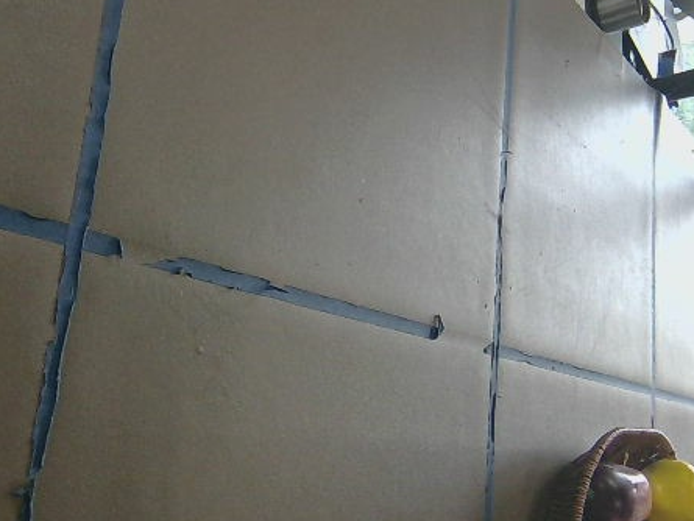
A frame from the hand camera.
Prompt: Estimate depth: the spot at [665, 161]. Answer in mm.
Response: I'd say 1012 mm.

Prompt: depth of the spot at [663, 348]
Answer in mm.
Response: Somewhere near 949 mm.

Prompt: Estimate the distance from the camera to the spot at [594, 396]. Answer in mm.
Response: 769 mm or so.

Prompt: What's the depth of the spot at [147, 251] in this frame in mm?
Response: 350 mm or so.

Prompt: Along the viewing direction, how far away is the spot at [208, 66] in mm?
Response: Somewhere near 388 mm.

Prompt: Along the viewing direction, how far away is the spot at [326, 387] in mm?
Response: It's about 446 mm away.

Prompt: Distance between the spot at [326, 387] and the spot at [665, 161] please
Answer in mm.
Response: approx 749 mm

